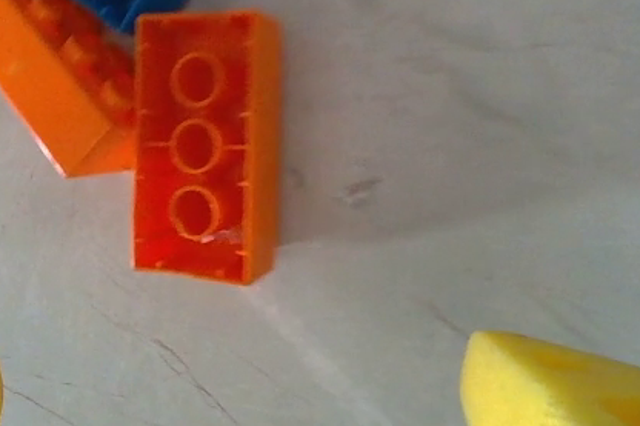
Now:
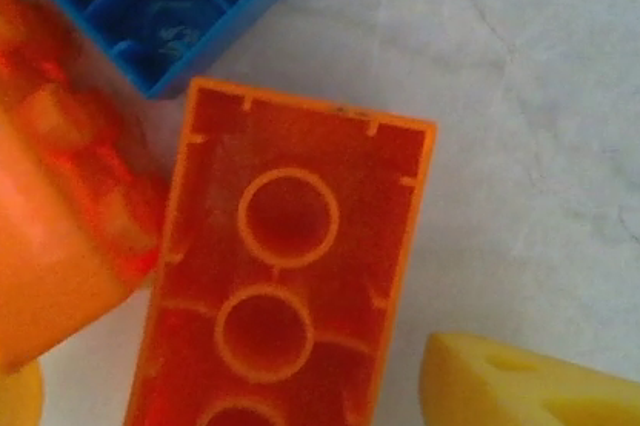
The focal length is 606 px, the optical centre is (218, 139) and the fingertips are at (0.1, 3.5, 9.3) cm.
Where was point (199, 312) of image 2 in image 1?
[166, 145]
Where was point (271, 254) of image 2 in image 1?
[191, 101]
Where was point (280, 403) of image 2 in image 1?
[208, 183]
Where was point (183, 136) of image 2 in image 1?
[138, 46]
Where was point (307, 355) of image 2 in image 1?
[218, 155]
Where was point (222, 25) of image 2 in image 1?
out of view
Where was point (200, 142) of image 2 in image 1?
[147, 48]
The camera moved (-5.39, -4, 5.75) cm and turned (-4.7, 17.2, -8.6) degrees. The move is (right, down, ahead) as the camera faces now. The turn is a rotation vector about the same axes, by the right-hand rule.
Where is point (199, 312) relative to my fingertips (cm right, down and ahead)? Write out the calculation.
Same point in image 1: (166, 145)
Lens distortion: small
With the camera's turn undone = (166, 145) rotated by (4.7, -17.2, 8.6) degrees = (-24, 71)
Shift in y = 71 − 312 = -241 px
Pixels from centre = 71 − 139 = -68 px
Depth = (focal length × move down − pixels from centre × move ahead) / shift = (606 × (-4) − (-68) × 5.75) / (-241) = (-2424 − (-391)) / (-241) = -2033 / (-241) = 8.4 cm
Right of the camera = (x − centre x) × depth / focal length = (199 − 218) × 8.4 / 606 = -0.3 cm
Down from the camera = (y − centre y) × depth / focal length = (312 − 139) × 8.4 / 606 = 2.4 cm
Offset = (right, down, depth) − fingertips = (-0.3, 2.4, 8.4) − (0.1, 3.5, 9.3) = (-0.4, -1.1, -0.9) cm
If I closed now, would that point be between the fingertips? maybe
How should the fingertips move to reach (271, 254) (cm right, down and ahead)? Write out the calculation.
Same point in image 1: (191, 101)
Lens distortion: small
With the camera's turn undone = (191, 101) rotated by (4.7, -17.2, 8.6) degrees = (10, 28)
Shift in x = 10 − 271 = -261 px
Pixels from centre = 10 − 218 = -208 px
Depth = (focal length × move right − pixels from centre × move ahead) / shift = (606 × (-5.39) − (-208) × 5.75) / (-261) = (-3266.34 − (-1196)) / (-261) = -2070.34 / (-261) = 7.9 cm
Right of the camera = (x − centre x) × depth / focal length = (271 − 218) × 7.9 / 606 = 0.7 cm
Down from the camera = (y − centre y) × depth / focal length = (254 − 139) × 7.9 / 606 = 1.5 cm
Offset = (right, down, depth) − fingertips = (0.7, 1.5, 7.9) − (0.1, 3.5, 9.3) = (0.6, -2.0, -1.4) cm
If I closed now, would that point be between the fingertips? no
